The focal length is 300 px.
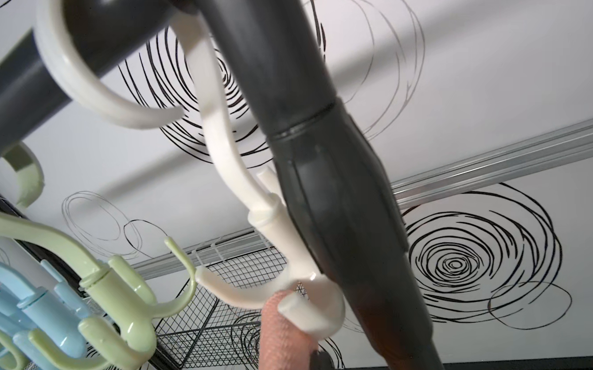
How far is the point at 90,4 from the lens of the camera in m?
0.075

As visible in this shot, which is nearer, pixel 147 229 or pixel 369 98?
pixel 369 98

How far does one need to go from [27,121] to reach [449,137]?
422 millimetres

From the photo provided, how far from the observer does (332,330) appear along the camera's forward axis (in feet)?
0.317

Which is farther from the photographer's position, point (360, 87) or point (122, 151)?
point (122, 151)

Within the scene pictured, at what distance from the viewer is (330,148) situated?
7.8 centimetres

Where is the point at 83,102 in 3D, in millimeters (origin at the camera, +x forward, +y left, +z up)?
(81, 56, 20)

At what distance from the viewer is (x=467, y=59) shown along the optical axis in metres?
0.349

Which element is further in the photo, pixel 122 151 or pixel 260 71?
pixel 122 151

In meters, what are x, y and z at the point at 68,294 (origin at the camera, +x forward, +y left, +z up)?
(0.198, 0.150, -0.068)

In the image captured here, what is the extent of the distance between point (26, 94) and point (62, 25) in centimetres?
3.7

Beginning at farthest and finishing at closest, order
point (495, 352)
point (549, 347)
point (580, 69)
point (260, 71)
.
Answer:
point (495, 352), point (549, 347), point (580, 69), point (260, 71)

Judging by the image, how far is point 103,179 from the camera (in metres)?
0.611

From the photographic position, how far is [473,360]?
59.8 centimetres

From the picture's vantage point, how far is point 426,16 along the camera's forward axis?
33.9 cm

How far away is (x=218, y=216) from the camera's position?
23.06 inches

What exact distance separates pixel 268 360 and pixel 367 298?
0.036 m

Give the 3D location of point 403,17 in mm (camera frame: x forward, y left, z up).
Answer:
(345, -124, 178)

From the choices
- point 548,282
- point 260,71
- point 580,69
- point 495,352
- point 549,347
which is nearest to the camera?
point 260,71

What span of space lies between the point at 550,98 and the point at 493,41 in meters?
0.098

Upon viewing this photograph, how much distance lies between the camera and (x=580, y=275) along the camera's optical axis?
44.7 cm

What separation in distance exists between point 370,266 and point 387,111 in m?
0.349

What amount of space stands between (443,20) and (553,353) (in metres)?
0.604
